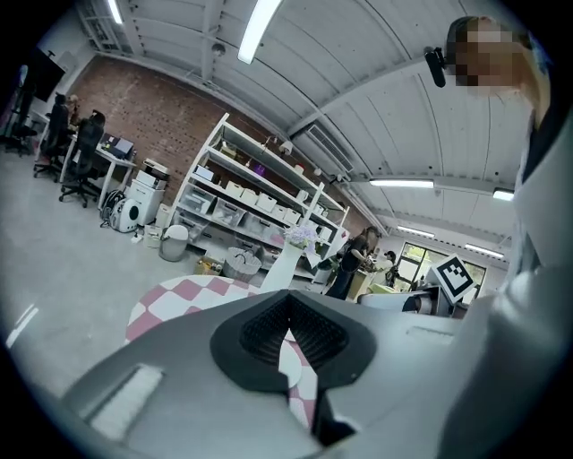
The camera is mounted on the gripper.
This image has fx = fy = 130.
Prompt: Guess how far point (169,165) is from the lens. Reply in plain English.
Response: It's roughly 1.71 metres from the lens.

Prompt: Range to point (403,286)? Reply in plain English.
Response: That's 4.29 metres.

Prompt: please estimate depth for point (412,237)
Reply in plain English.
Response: Point (412,237) sits about 4.50 metres away.

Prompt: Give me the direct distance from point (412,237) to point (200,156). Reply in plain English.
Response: It's about 7.13 metres.

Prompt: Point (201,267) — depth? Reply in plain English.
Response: Point (201,267) sits about 1.30 metres away.

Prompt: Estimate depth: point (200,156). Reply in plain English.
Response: 1.45 metres from the camera.

